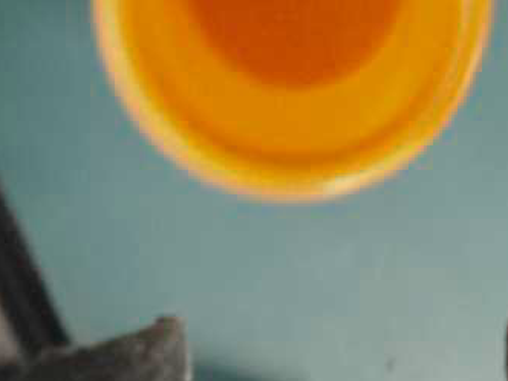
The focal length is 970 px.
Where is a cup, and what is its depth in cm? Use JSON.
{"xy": [291, 57], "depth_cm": 20.4}
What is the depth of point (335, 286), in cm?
23.4
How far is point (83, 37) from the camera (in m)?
0.21
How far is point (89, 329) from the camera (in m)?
0.23
